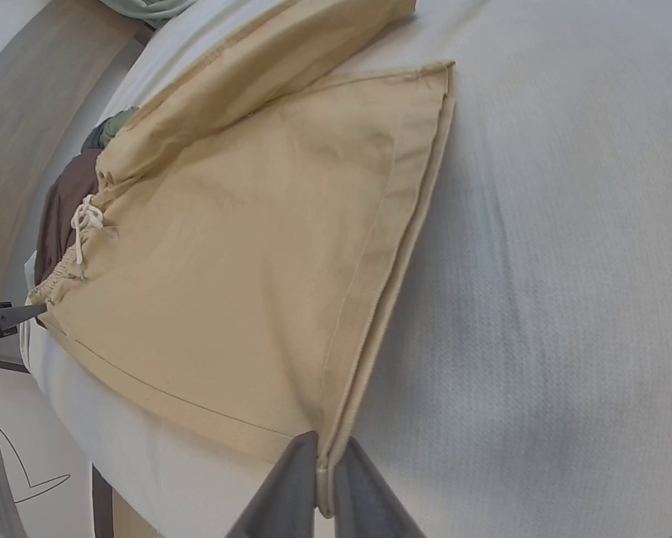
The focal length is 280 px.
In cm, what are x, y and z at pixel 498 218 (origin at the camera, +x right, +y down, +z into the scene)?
(7.6, -2.4, 12.1)

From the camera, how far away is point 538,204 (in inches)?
4.51

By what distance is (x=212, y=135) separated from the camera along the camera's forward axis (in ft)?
0.805

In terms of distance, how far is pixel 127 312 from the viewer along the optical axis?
7.89 inches

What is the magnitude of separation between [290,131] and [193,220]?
0.103 m

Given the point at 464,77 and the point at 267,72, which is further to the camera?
the point at 267,72

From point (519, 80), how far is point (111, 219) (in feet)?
1.333

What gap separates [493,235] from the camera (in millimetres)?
120

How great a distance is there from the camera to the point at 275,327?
0.459ft

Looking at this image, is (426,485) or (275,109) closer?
(426,485)

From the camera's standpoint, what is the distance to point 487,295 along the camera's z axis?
11.4 cm

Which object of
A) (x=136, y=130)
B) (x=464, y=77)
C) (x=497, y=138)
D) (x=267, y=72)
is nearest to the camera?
(x=497, y=138)

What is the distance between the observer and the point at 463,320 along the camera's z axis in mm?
115

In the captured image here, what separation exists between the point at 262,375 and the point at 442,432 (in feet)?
0.293

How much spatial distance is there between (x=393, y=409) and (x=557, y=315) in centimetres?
8.1

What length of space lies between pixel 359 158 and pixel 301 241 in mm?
57

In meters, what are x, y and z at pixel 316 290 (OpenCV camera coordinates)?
(-0.009, 0.010, 0.136)

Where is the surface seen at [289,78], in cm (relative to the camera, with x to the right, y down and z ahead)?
(-3.8, -16.1, 21.1)

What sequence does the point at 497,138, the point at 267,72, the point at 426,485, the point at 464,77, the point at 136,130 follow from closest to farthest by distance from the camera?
the point at 426,485 < the point at 497,138 < the point at 464,77 < the point at 267,72 < the point at 136,130

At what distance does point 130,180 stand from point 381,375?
0.333m

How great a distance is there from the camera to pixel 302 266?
14.6cm

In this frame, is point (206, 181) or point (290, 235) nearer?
point (290, 235)

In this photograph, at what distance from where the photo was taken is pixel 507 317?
0.107 meters
